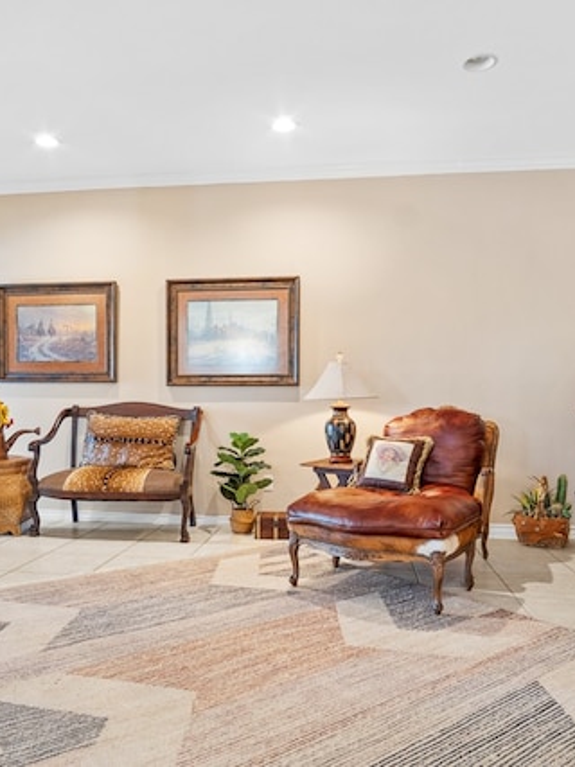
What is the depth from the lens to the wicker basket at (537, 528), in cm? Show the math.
Edge pixels: (513, 527), (570, 532)
Real span parallel to the image plane ~ 36.9 cm
Apparent span = sqrt((570 - 513)**2 + (532 - 527)**2) = 57 px
Focal length ~ 620 px
Depth = focal length * real span / apparent span = 620 * 36.9 / 57 = 401.4 cm
